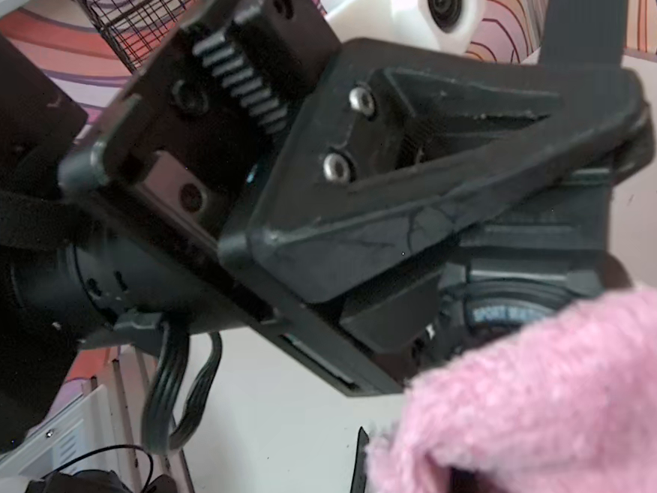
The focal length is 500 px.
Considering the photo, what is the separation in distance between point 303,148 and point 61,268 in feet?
0.34

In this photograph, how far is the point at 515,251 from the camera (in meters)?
0.10

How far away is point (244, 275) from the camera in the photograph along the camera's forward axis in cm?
13.1

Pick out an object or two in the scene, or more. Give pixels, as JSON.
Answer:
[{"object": "pink fluffy cloth", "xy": [611, 459]}, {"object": "black plastic sport watch", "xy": [502, 312]}]

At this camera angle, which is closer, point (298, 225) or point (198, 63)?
point (298, 225)

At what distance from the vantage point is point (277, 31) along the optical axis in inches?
5.28

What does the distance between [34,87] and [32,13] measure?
447 mm

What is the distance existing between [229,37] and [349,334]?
0.08 meters

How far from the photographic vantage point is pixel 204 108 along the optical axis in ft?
0.45

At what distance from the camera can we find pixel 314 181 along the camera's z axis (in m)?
0.12

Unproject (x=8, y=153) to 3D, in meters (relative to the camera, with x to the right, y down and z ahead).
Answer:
(-0.085, -0.025, 0.163)

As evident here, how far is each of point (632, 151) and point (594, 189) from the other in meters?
0.01

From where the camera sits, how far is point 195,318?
0.563ft

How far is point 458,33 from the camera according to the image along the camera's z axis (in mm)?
189

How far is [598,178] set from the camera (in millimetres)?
100

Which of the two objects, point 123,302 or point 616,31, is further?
point 123,302

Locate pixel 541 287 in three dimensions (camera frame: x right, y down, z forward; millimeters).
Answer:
(44, 8, 98)

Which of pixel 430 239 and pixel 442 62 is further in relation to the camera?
pixel 442 62
